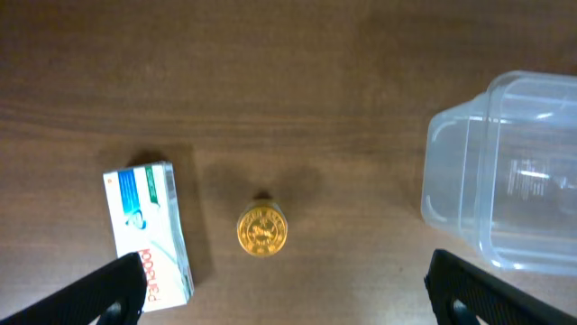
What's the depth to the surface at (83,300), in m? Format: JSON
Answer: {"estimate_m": 0.067}
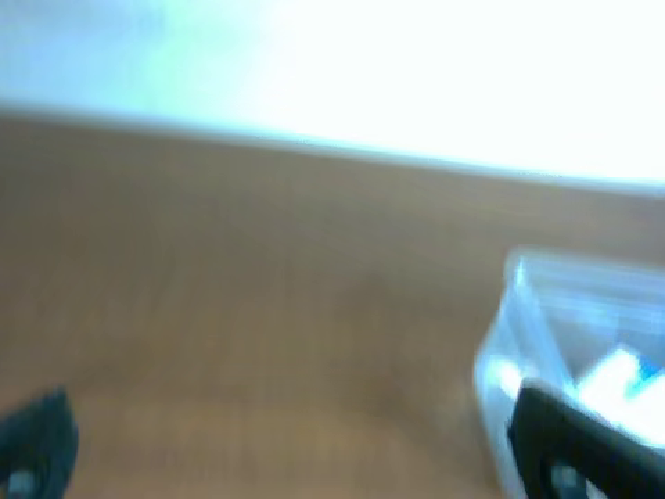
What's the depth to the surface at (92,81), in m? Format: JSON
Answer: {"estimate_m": 0.563}
